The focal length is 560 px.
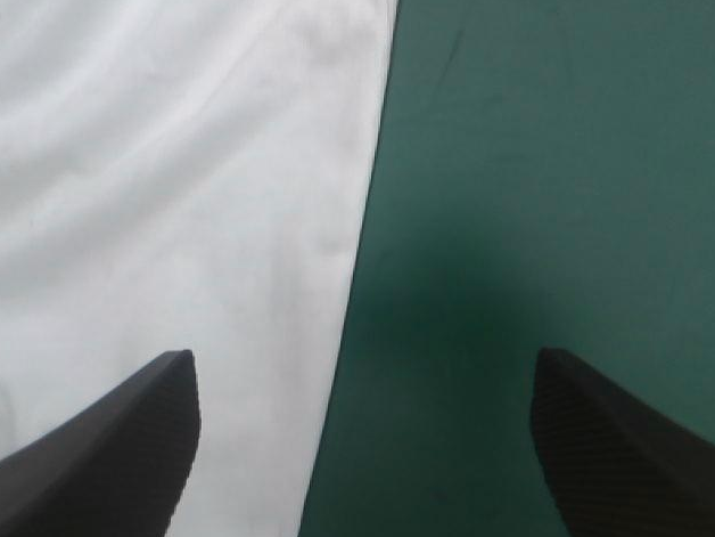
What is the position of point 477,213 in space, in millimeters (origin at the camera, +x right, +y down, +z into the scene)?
(45, -21, 212)

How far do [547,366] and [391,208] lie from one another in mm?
114

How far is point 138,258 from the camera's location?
0.23 meters

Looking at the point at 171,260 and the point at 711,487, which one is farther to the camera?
the point at 171,260

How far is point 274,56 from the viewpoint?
0.22m

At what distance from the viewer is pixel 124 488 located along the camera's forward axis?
9.0 centimetres

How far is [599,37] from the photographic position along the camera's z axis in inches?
8.03

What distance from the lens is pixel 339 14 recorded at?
21.5 cm

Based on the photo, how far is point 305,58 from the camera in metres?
0.22

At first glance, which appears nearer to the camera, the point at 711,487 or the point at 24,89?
the point at 711,487

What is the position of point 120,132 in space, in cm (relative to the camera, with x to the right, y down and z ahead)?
(-9.7, -5.6, 22.9)

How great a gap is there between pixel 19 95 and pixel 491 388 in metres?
0.23

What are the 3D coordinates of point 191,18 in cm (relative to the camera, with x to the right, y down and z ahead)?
(-6.8, -10.2, 22.6)

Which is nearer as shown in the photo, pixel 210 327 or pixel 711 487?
pixel 711 487

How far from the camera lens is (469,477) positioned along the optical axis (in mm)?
216

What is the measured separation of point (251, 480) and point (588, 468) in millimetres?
161

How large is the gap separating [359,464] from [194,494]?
0.226 ft

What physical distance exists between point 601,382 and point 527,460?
4.87 inches

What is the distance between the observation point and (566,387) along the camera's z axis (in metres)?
0.10

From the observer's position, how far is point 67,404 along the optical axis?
0.755ft

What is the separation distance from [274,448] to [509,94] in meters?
0.16
